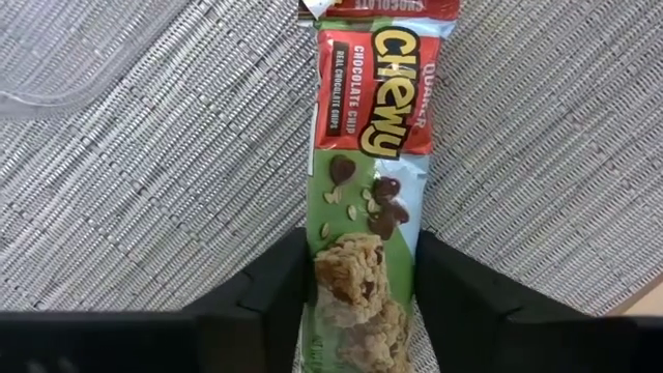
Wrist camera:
[request] From the surface at (39, 228), how far is the surface at (230, 106)?
[reply] 6.3 centimetres
[request] How far away does the surface at (242, 86) sit from the point where this was shot?
[reply] 9.1 centimetres
[request] Range to the surface at (230, 106)?
[reply] 9.1 centimetres
[request] How far back from the lens is the surface at (143, 122)?
[reply] 9.1 centimetres
